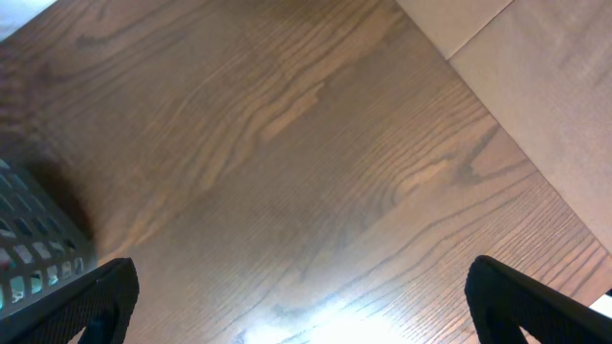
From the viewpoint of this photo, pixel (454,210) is 16.8 in away.
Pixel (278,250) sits 16.8 in from the camera.
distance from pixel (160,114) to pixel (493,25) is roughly 17.0 in
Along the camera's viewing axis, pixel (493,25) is 13.2 in out.
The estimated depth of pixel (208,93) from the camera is 17.3 in.
